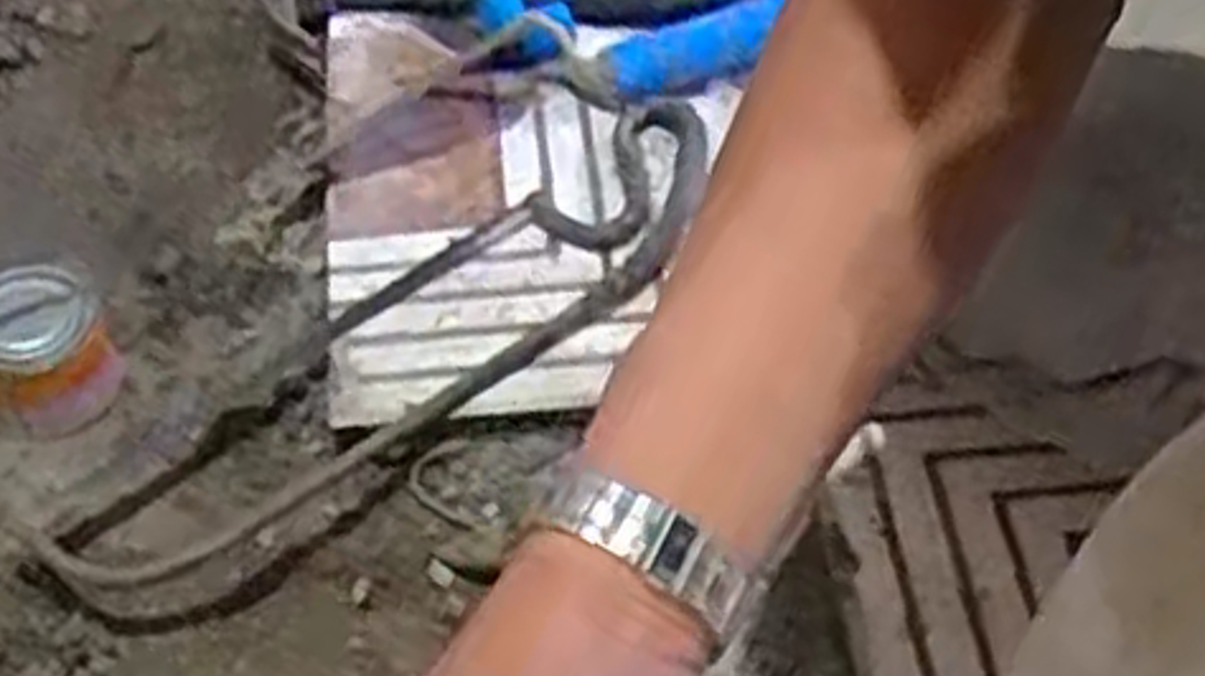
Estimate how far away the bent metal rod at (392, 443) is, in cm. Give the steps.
Opposite edges: (81, 607), (707, 154)
Actual size ≈ 37.0 cm
Size in the image = √((707 − 81)² + (607 − 154)²) = 773 px
Focal length ≈ 1630 px
Distance = focal length × actual size / size in the image = 1630 × 37.0 / 773 = 78.0 cm
